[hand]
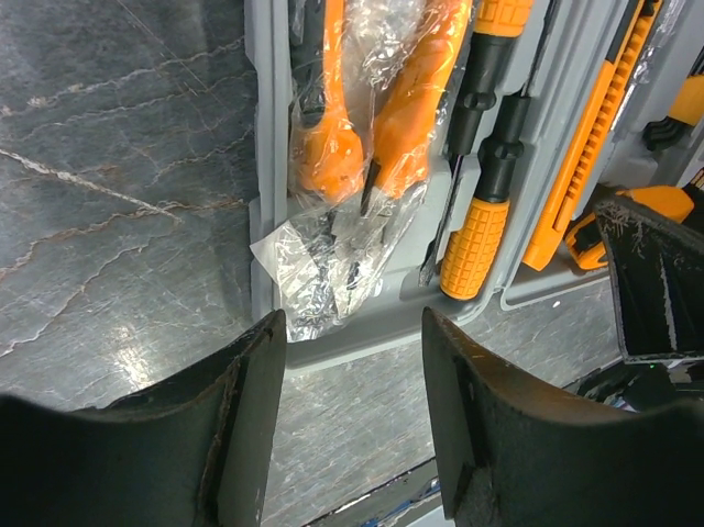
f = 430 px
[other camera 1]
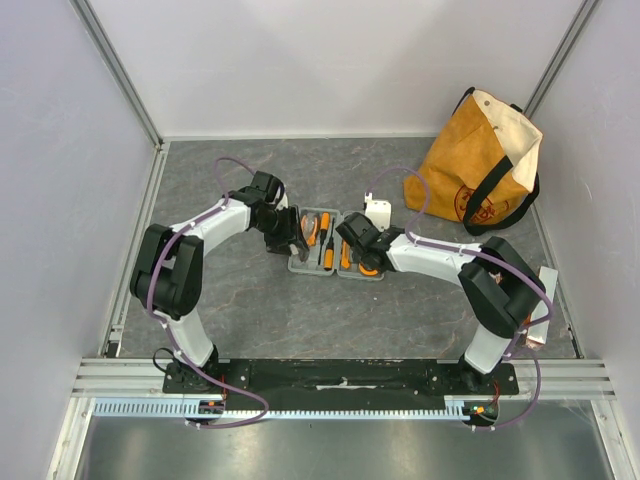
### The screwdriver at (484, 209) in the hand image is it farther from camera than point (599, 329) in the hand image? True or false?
False.

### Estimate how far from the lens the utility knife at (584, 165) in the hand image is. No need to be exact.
Approx. 8 inches.

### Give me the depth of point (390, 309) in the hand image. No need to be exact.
Approx. 8 inches.

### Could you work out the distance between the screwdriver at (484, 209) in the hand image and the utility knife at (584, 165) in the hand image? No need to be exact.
Approx. 2 inches.

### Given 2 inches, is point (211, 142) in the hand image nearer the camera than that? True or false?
False.

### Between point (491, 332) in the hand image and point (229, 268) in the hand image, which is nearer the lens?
Point (229, 268) in the hand image.

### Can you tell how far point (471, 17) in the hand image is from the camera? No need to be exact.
Approx. 5 inches.

